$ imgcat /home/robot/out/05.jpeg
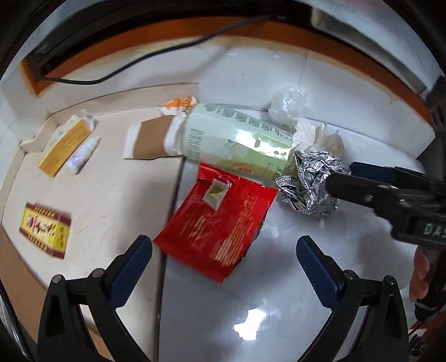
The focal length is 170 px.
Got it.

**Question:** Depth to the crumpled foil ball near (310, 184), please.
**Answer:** Roughly 14.8 centimetres

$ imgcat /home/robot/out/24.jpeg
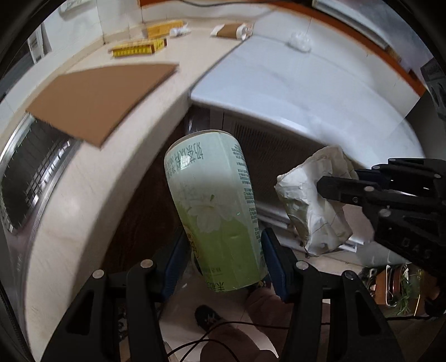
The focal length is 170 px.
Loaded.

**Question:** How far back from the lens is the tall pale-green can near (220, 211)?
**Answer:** Roughly 8.8 centimetres

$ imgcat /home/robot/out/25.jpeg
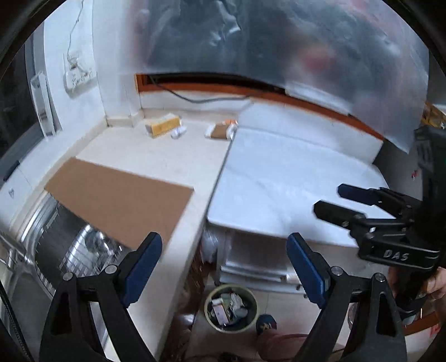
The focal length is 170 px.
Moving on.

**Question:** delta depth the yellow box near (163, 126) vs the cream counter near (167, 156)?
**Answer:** Roughly 7.3 centimetres

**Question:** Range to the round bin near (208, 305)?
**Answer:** Roughly 66.5 centimetres

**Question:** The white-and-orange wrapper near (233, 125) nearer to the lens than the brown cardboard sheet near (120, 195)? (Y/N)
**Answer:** N

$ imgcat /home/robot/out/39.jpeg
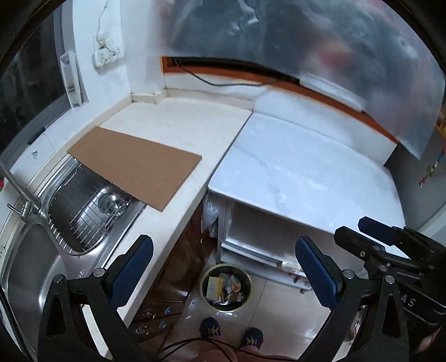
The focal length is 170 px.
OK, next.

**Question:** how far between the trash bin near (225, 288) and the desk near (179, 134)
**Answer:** Roughly 75.1 centimetres

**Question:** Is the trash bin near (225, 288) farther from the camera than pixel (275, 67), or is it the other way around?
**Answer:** The trash bin near (225, 288)

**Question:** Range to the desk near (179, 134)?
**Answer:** Roughly 49.8 centimetres

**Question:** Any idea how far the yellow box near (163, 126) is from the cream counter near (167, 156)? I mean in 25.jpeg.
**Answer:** Roughly 14.7 centimetres

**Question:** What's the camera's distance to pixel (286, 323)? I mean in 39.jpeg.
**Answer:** Roughly 75.6 centimetres

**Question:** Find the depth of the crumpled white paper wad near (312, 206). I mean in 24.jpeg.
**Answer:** Roughly 10.3 centimetres

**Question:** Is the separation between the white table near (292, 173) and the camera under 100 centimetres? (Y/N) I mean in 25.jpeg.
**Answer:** Y

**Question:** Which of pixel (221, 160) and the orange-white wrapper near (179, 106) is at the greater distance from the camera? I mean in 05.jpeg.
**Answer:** The orange-white wrapper near (179, 106)

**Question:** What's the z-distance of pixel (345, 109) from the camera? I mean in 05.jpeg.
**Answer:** Roughly 21.6 centimetres

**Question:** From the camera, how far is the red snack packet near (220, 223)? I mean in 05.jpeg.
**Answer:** Roughly 16.9 centimetres

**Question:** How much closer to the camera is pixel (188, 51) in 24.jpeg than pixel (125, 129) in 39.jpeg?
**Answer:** 26.6 centimetres

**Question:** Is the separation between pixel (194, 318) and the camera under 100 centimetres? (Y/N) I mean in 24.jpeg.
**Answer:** Y

